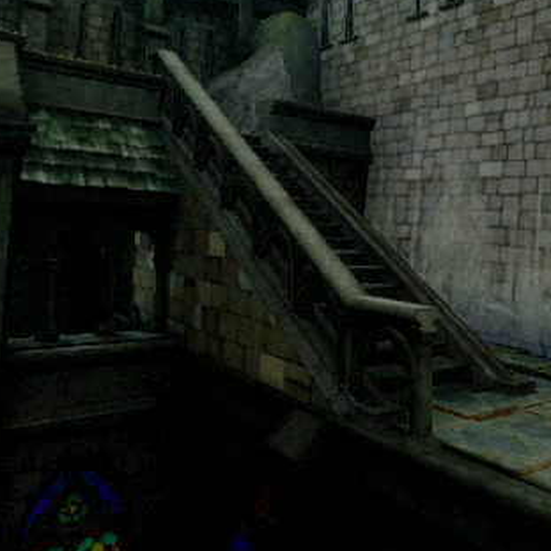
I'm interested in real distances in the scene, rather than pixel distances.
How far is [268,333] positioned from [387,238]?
6.49m

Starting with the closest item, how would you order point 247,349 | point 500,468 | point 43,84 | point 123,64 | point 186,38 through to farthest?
point 500,468 → point 247,349 → point 43,84 → point 123,64 → point 186,38

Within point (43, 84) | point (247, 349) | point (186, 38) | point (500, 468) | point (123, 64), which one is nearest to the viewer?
point (500, 468)

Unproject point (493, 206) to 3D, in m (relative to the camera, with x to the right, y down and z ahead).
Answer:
(4.18, -1.43, 11.31)

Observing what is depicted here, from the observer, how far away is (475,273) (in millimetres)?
11557

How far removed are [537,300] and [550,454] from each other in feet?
17.2

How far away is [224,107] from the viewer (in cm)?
1431

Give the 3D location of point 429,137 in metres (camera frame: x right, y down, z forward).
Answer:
(3.39, -3.13, 12.55)

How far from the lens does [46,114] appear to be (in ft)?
29.1

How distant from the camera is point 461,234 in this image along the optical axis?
11.8m

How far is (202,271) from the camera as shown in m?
8.90

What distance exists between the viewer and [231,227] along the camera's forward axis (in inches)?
332

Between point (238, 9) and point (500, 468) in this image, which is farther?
point (238, 9)

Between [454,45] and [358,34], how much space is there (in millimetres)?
3174

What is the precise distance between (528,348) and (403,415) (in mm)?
5076

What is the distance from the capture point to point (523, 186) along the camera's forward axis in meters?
10.9

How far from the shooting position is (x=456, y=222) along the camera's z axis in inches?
470

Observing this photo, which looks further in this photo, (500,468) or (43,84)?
(43,84)

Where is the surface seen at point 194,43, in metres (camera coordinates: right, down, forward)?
(-2.17, -6.20, 14.13)

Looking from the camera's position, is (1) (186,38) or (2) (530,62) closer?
(2) (530,62)

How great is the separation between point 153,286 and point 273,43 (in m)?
7.61

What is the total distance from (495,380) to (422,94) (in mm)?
7171

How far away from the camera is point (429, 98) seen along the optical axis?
1261 cm
